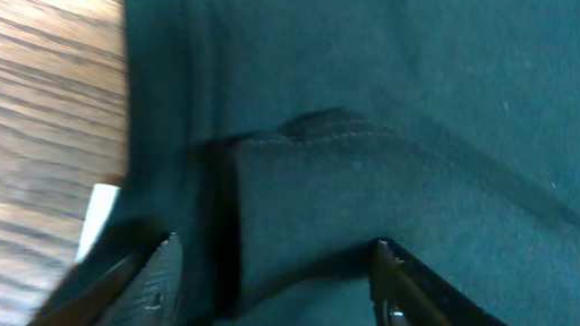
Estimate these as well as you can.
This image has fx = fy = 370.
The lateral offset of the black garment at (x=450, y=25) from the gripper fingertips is 6.4 cm to the right.
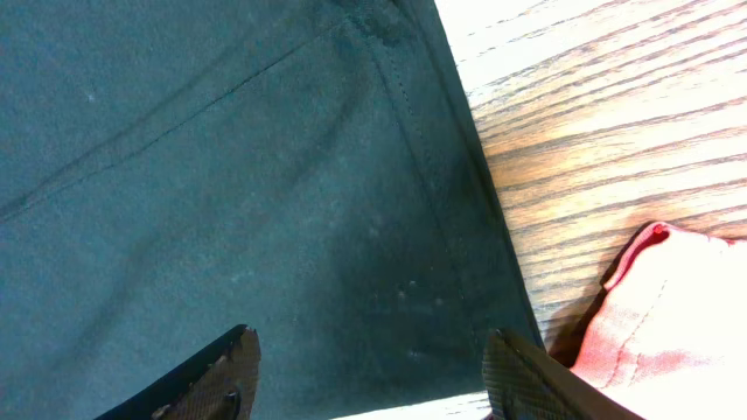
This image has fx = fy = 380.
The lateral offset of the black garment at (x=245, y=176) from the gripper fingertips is 5.0 cm to the left.
